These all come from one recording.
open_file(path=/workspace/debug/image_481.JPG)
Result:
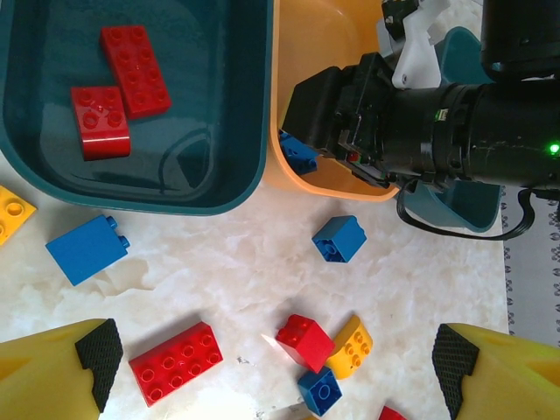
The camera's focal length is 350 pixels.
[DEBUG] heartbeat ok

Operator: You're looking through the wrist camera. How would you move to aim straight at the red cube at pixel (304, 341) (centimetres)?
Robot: 2.5 cm right and 16.6 cm down in the gripper's own frame.
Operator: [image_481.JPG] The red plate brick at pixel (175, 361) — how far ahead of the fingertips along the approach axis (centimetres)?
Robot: Estimated 11.3 cm.
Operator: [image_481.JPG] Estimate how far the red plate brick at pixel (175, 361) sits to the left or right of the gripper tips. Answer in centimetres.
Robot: 7.6 cm left or so.
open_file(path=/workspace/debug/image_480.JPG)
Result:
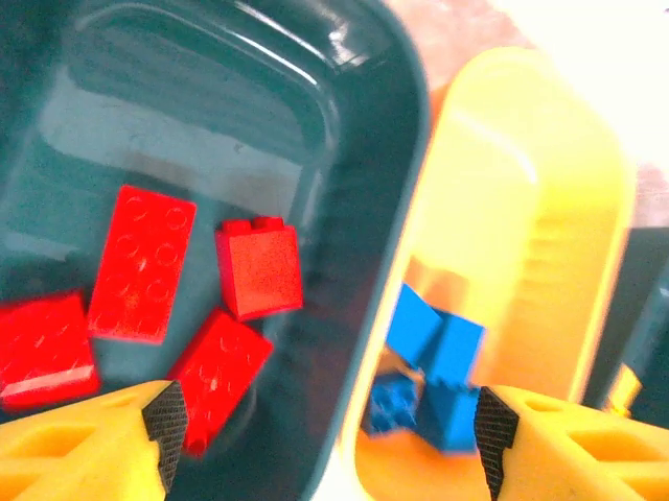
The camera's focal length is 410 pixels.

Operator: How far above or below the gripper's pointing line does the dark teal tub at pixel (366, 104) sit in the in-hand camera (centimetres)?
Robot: I'd say 4.9 cm up.
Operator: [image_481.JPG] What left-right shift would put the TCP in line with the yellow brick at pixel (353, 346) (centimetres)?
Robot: Should be 7.8 cm right.
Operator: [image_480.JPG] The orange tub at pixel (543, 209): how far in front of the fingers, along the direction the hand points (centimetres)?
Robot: The orange tub at pixel (543, 209) is 21.5 cm ahead.
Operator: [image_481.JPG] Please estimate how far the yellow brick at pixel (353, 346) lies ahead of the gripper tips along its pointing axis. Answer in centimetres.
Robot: About 18.5 cm.
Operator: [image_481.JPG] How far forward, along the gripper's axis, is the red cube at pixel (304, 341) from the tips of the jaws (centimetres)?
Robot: 15.6 cm along the approach axis.
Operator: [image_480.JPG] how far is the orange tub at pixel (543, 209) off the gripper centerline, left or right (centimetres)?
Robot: Just about 15.6 cm right.
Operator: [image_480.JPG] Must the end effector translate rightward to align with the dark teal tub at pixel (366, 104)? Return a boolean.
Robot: true
